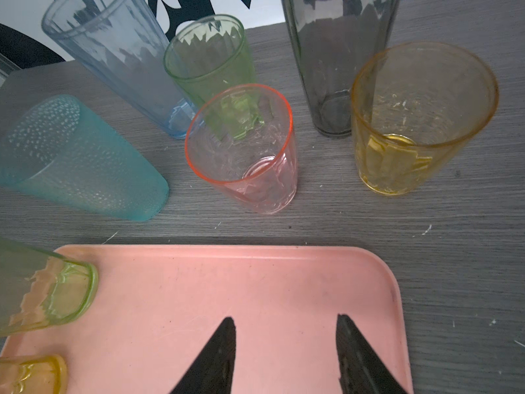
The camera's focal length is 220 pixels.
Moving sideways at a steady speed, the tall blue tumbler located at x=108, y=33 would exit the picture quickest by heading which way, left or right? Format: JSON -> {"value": "left"}
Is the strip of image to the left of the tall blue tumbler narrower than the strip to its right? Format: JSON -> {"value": "yes"}
